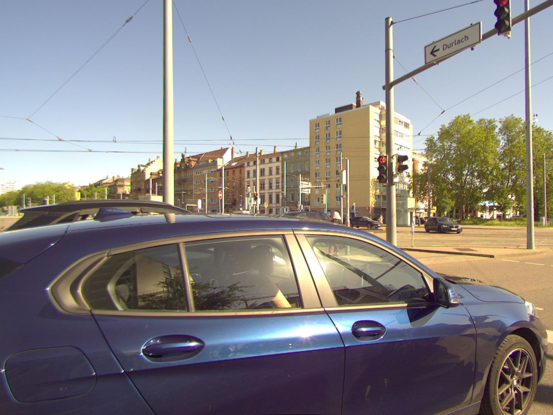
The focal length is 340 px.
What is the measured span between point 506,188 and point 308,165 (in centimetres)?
3972

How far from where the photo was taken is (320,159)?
75.4m

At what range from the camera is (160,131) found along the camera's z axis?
28.7 feet

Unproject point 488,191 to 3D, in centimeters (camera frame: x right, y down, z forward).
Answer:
(3930, -289, 6056)

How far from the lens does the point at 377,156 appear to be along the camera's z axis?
10.2m

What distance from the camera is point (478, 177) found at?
5940cm

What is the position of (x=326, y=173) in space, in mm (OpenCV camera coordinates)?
(11184, -7204, 74343)

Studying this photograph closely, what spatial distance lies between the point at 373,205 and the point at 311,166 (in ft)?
55.1

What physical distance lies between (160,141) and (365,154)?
2472 inches

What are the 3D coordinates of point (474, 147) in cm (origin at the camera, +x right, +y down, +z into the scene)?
(3327, -969, 5522)

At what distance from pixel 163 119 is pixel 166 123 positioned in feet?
0.39

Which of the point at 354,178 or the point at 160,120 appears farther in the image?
the point at 354,178

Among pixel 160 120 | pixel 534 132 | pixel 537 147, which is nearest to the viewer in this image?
pixel 160 120

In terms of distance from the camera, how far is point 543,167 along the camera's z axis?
57064mm

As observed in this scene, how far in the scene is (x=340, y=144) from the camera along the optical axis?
71.6 m

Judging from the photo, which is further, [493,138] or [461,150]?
[493,138]

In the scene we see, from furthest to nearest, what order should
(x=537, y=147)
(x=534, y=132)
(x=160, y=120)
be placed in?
(x=534, y=132), (x=537, y=147), (x=160, y=120)

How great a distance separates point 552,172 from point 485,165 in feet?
44.6

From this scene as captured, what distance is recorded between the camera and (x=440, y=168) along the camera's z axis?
61996mm

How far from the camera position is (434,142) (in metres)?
67.7

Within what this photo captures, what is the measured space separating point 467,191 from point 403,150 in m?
18.7

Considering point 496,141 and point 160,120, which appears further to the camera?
point 496,141

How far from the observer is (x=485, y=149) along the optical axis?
55.2 metres
